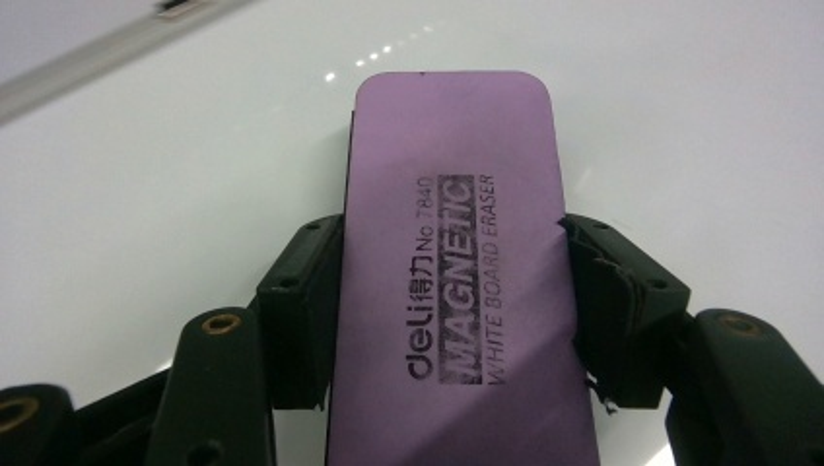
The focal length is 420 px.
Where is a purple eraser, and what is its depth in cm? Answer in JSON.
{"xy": [459, 391], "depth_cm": 7.6}
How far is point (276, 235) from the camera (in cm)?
12.6
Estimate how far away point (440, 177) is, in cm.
9.1
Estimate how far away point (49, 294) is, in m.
0.12
